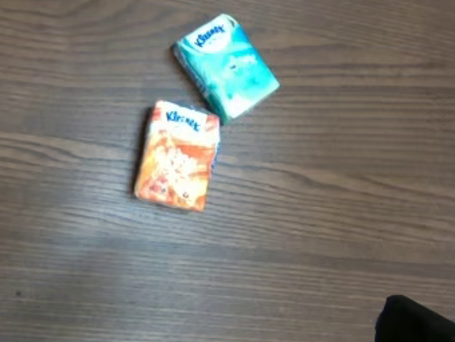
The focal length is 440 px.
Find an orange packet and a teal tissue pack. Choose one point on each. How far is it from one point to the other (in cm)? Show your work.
Orange packet: pixel (182, 140), depth ~ 32.0 cm
Teal tissue pack: pixel (217, 55), depth ~ 33.8 cm
Difference across the image ~ 7.2 cm
Depth difference = 33.8 - 32.0 = 1.8 cm
Straight-line distance = sqrt(difference across the image**2 + depth difference**2) = sqrt(7.2**2 + 1.8**2) = 7.4 cm
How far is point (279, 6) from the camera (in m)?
0.388
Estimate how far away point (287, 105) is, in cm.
37.7
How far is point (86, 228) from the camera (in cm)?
32.7
